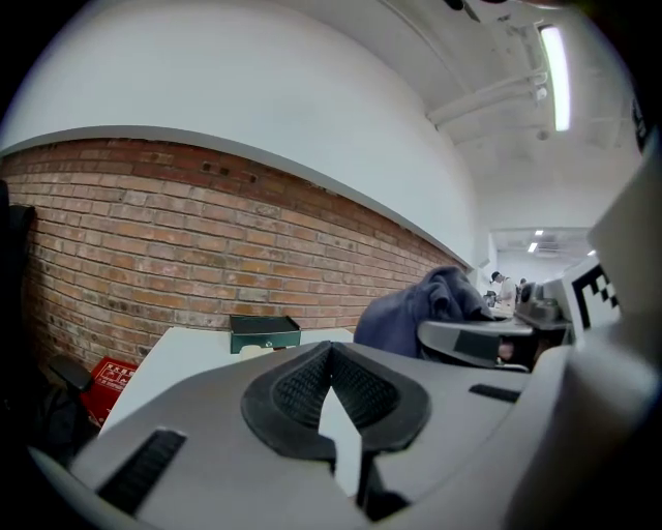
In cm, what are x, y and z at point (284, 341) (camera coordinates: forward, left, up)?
(50.6, 16.0, -26.8)

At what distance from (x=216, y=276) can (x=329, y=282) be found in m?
0.494

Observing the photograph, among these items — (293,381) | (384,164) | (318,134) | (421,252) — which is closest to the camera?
(293,381)

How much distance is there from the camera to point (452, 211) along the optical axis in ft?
4.402

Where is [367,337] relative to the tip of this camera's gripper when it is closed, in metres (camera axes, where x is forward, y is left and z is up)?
(0.040, -0.030, -0.022)

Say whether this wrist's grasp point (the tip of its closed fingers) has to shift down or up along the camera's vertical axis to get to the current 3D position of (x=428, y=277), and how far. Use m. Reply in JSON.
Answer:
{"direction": "up", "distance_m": 0.040}

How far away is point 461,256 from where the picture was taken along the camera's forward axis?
1.546 meters

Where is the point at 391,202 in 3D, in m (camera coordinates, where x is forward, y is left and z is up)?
(0.785, -0.331, 0.341)

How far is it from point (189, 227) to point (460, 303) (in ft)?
2.422

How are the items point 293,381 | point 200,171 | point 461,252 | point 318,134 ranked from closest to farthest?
point 293,381 < point 200,171 < point 318,134 < point 461,252

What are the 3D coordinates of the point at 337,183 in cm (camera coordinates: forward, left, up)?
(62.1, -3.0, 34.6)

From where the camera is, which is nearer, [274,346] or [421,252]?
[274,346]

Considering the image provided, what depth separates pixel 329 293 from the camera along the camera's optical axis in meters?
0.767

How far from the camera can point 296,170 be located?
0.560 meters

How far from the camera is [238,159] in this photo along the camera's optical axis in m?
0.514

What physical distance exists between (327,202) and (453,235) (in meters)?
1.421

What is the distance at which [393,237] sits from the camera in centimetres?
100.8

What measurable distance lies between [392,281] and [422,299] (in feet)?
3.131

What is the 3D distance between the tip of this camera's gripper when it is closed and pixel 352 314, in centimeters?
78.1

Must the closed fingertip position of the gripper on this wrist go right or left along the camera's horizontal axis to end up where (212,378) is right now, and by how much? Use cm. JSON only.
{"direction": "left", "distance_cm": 5.8}

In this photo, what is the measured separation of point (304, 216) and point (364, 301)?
0.578 metres

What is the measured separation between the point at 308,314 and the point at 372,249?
1.694 ft

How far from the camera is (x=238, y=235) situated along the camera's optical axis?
0.545m

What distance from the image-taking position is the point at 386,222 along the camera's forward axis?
37.94 inches

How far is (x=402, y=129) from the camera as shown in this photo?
87.1 centimetres

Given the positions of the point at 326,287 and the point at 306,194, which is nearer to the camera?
the point at 306,194

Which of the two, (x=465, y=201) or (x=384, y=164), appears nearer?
(x=384, y=164)
